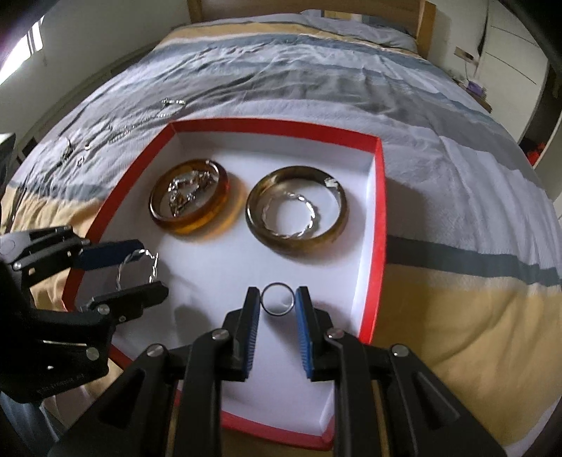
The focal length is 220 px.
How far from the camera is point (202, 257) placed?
0.482ft

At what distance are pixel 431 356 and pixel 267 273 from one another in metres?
0.13

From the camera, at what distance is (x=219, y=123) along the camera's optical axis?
179mm

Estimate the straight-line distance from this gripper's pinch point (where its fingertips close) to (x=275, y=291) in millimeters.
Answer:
5

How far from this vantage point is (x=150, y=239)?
0.15m

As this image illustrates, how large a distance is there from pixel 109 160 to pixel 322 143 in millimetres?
273

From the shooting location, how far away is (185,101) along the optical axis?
279mm

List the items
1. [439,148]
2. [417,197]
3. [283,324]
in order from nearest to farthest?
[283,324]
[417,197]
[439,148]

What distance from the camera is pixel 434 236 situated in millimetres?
140

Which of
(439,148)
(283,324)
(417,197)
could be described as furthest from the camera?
(439,148)

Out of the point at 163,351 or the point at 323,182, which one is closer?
the point at 163,351

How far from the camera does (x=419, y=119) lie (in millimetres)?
227

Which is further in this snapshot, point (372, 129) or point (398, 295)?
point (372, 129)

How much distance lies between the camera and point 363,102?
0.796ft

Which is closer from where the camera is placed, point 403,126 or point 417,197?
point 417,197

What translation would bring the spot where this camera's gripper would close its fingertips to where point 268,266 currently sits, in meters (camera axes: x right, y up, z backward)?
(-0.007, 0.017, -0.012)

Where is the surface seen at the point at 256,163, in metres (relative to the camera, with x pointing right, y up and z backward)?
(-0.019, 0.065, -0.184)

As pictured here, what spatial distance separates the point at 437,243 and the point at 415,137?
0.14 m

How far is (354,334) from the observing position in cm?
10.6

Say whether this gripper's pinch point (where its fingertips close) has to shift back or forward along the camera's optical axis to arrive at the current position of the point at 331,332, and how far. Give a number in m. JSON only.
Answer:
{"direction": "back", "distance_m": 0.051}

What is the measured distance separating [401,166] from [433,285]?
0.383 feet

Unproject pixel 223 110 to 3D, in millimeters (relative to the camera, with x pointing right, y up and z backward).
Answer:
(-73, 169, -248)

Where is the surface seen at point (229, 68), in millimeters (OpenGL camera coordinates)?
(-110, 385, -373)

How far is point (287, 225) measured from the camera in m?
0.15

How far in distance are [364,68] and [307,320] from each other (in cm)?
54.8

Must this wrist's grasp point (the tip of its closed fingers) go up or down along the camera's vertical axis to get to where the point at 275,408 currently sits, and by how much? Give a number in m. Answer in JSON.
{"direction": "down", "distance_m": 0.063}

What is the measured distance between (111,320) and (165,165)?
0.16 meters
